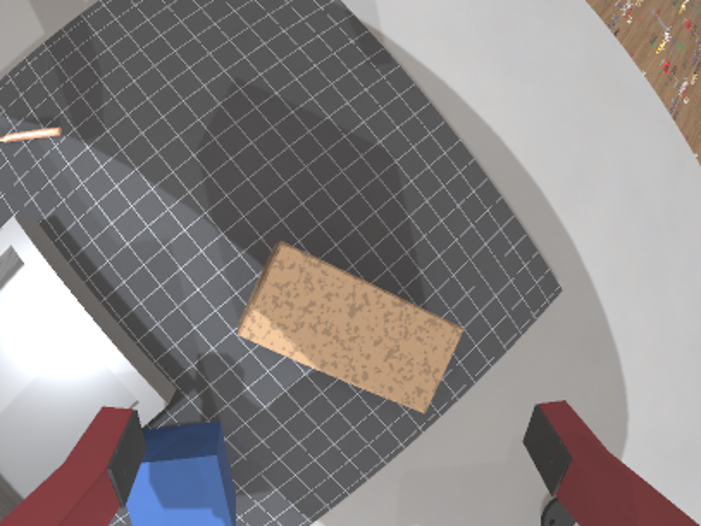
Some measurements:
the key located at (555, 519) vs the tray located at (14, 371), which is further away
The key.
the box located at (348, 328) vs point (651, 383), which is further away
Point (651, 383).
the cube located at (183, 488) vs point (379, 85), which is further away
Point (379, 85).
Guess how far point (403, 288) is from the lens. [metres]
0.172 metres.
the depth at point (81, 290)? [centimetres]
13.7 centimetres.
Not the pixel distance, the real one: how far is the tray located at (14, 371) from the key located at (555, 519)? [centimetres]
25.0 centimetres.
